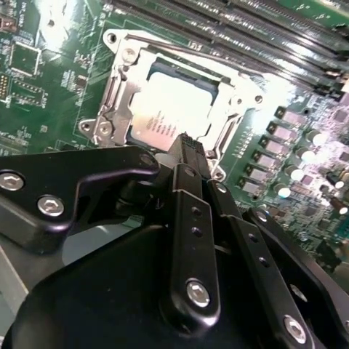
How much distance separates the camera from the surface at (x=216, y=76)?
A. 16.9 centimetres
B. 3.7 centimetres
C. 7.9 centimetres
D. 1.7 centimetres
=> A.
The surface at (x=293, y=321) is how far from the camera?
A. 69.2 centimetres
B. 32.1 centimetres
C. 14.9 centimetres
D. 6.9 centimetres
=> D.
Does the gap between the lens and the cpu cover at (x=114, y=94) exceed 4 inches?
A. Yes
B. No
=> A.
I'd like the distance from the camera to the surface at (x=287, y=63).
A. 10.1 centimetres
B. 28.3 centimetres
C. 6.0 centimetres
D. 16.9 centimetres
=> D.
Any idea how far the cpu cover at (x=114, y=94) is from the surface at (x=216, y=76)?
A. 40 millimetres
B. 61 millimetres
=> B.
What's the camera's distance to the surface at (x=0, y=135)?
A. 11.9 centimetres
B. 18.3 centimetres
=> B.
